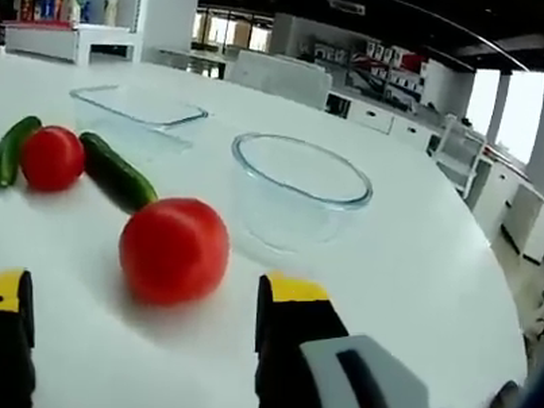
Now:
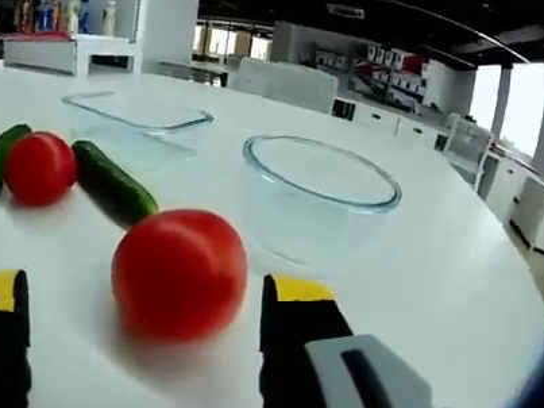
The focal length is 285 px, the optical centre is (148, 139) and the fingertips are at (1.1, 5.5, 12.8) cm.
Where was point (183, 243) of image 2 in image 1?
[179, 227]
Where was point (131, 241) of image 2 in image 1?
[135, 225]
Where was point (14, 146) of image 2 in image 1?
[27, 139]
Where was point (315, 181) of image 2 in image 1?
[296, 178]
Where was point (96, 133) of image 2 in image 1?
[100, 125]
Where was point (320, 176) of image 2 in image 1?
[302, 173]
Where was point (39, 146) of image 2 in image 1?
[51, 140]
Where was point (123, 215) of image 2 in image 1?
[127, 201]
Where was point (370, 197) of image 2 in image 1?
[344, 195]
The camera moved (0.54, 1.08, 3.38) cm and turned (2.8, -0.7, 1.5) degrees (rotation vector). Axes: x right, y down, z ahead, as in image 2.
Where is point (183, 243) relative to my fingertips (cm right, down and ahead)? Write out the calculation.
In image 1: (179, 227)
Lens distortion: small
Corrected for the turn = (179, 227) rotated by (-2.8, 0.7, -1.5) degrees = (186, 242)
Shift in x = 186 - 183 = 3 px, too small to triangulate
Estimated depth ≈ 12.1 cm
Right of the camera ≈ 1.6 cm
Down from the camera ≈ 4.7 cm
Offset = (right, down, depth) - fingertips = (1.6, 4.7, 12.1) - (1.1, 5.5, 12.8) = (0.5, -0.8, -0.7) cm
Between the fingers? yes
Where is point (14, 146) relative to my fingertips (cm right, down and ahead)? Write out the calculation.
In image 1: (27, 139)
Lens distortion: too large to triangulate
Estimated depth ≈ 24.2 cm
Right of the camera ≈ -12.4 cm
Down from the camera ≈ 0.7 cm
Offset = (right, down, depth) - fingertips = (-12.4, 0.7, 24.2) - (1.1, 5.5, 12.8) = (-13.5, -4.8, 11.4) cm
Between the fingers? no
